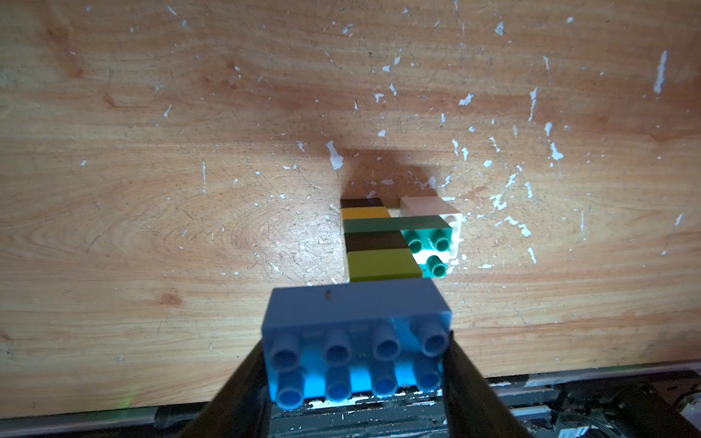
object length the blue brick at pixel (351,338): 58 millimetres
